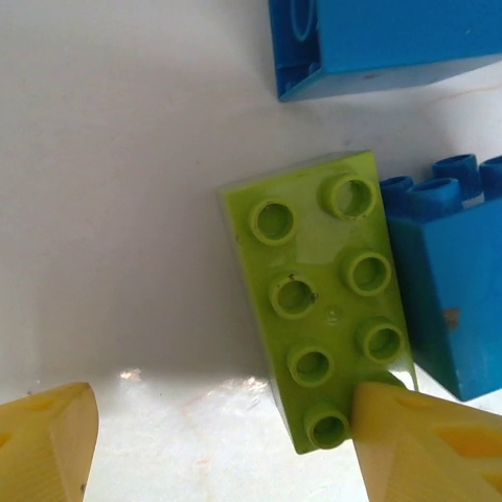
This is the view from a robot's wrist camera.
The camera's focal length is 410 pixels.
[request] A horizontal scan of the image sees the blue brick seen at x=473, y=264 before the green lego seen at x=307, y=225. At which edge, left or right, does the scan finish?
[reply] left
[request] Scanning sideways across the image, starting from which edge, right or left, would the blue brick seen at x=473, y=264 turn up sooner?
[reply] right
